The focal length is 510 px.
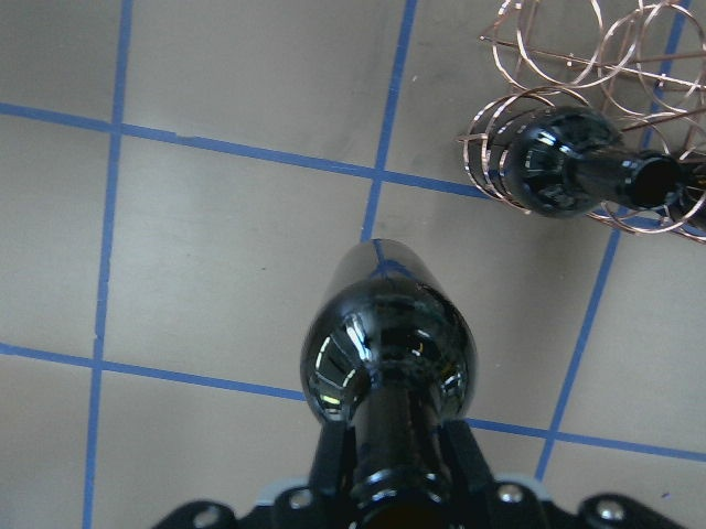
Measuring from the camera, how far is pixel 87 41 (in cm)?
44.7

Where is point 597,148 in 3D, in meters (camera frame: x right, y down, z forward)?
(0.131, -0.062, 0.281)

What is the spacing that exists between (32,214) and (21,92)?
4.39 inches

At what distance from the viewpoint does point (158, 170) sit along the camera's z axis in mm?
475

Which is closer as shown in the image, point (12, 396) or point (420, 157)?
point (420, 157)

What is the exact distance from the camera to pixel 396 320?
7.40 inches

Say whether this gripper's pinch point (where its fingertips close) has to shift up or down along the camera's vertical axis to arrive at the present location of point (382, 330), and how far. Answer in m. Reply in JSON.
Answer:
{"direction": "up", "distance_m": 0.035}

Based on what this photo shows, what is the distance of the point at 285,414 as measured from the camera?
0.536 metres

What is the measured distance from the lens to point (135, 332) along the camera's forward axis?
0.513m

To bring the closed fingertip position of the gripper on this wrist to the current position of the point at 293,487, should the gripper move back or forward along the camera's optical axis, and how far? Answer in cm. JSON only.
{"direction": "back", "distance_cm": 4.5}

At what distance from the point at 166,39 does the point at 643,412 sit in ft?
1.961

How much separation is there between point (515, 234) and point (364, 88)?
0.648ft

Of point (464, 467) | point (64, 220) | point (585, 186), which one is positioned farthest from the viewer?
point (64, 220)

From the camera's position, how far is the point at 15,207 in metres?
0.482

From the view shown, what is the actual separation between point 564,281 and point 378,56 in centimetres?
27.8

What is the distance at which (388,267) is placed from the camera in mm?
239

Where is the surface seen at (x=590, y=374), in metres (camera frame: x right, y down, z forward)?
(0.239, 0.117, 0.527)

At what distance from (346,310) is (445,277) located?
31.7cm

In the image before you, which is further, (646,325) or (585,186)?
(646,325)

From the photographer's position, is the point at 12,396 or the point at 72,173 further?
the point at 12,396

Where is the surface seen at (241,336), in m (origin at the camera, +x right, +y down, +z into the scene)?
(-0.120, 0.076, 0.515)

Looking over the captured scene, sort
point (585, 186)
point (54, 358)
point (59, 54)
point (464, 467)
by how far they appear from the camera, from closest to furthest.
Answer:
point (464, 467) → point (585, 186) → point (59, 54) → point (54, 358)

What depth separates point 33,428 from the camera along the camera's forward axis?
538 mm

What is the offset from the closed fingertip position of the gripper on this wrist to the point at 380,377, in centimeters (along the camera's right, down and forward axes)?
(-0.4, -2.1, 1.0)

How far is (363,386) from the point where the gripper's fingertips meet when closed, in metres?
0.023

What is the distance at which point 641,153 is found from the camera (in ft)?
0.765

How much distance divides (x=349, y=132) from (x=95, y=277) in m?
0.284
